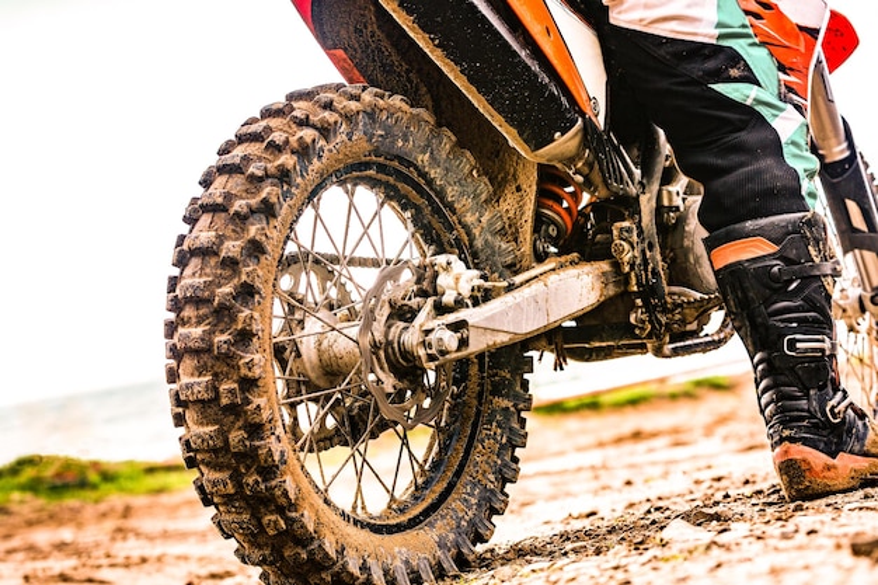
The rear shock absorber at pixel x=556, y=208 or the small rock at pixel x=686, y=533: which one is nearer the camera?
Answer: The small rock.
